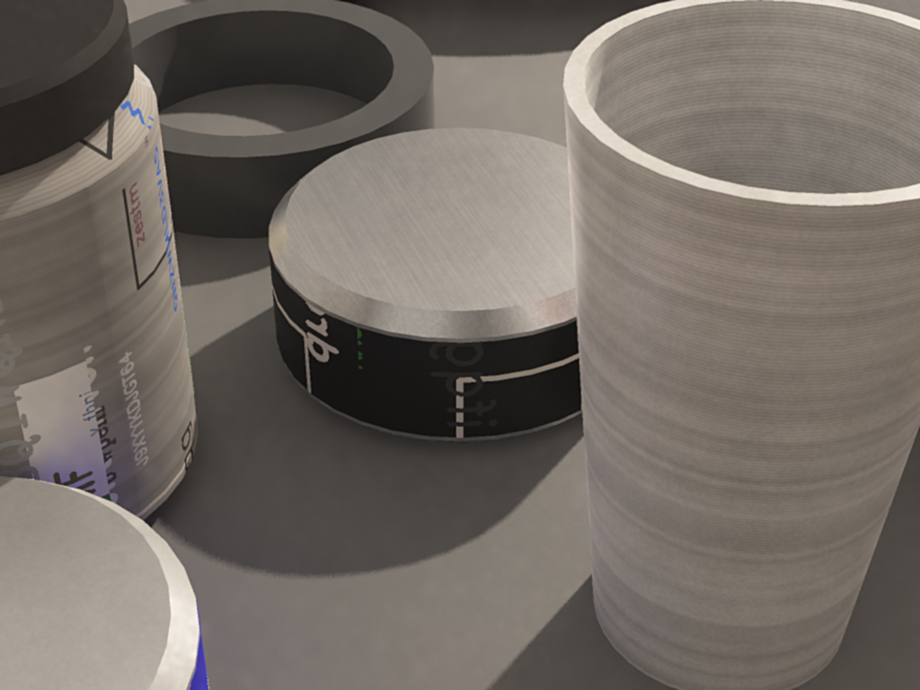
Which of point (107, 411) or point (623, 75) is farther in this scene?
point (107, 411)

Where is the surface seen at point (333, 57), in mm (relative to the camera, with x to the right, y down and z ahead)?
(-37, -85, 460)

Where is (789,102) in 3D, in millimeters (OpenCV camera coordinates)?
(56, -41, 266)

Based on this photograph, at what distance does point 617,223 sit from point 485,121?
0.765ft

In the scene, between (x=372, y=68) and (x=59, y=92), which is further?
(x=372, y=68)

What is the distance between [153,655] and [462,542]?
0.086 metres

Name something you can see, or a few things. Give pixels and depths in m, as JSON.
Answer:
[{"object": "can", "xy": [432, 285], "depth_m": 0.322}]

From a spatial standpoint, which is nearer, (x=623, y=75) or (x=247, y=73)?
(x=623, y=75)

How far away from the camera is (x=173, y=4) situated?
1.696 feet

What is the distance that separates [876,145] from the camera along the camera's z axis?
0.858 feet

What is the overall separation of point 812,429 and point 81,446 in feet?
0.439

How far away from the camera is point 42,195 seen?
25.7 cm

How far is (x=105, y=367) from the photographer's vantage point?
0.925ft

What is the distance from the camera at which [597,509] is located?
0.272m

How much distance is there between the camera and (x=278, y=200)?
395mm

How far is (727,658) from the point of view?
0.271 metres

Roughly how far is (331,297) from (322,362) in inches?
0.67

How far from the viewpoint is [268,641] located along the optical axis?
0.290 metres
